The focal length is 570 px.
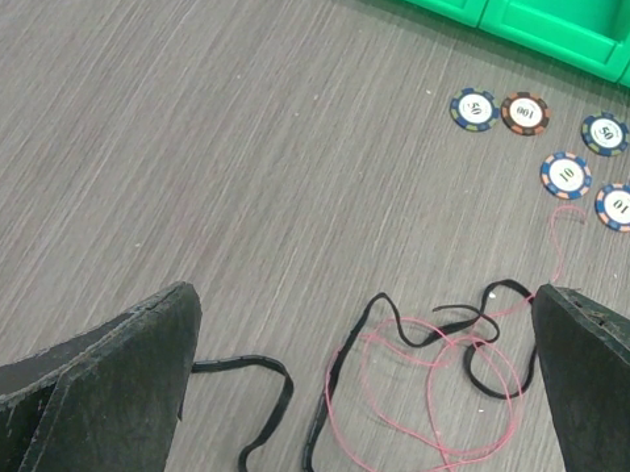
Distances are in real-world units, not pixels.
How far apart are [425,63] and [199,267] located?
0.246 metres

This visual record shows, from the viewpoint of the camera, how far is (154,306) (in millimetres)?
127

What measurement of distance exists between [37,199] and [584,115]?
0.429m

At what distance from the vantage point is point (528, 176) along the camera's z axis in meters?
0.430

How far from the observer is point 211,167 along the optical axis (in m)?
0.440

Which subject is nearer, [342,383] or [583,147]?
[342,383]

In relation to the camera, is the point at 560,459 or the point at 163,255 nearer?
the point at 560,459

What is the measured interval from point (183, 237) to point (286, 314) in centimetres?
9.4

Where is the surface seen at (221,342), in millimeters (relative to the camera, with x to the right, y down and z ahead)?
(-62, 72, 396)

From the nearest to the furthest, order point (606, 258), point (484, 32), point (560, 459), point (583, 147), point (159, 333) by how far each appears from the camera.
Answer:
1. point (159, 333)
2. point (560, 459)
3. point (606, 258)
4. point (583, 147)
5. point (484, 32)

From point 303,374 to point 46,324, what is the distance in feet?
0.574

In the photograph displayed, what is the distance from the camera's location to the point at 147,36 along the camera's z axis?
48.1 centimetres

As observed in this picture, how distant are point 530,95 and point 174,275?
0.314 m

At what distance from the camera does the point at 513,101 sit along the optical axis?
17.66 inches

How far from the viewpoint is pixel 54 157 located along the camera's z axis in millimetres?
446

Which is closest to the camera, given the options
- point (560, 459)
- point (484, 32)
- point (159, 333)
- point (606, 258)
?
point (159, 333)

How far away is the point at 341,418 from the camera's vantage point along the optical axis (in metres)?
0.377

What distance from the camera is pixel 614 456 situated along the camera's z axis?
9.6cm

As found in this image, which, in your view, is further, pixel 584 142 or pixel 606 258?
pixel 584 142

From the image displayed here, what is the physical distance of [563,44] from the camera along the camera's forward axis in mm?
428

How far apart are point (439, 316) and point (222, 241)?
16.4cm

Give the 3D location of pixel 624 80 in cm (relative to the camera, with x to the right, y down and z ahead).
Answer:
(24.6, -12.4, 42.2)

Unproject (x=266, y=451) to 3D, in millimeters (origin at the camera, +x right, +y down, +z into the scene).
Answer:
(-30, 138, 372)
